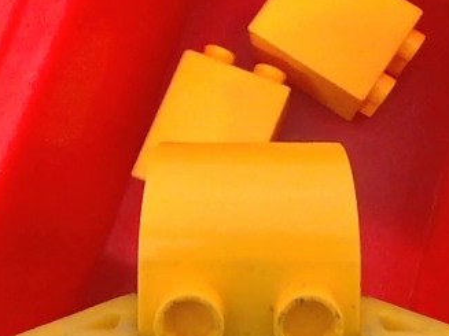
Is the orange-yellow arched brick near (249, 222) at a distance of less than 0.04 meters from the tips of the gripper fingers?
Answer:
Yes.
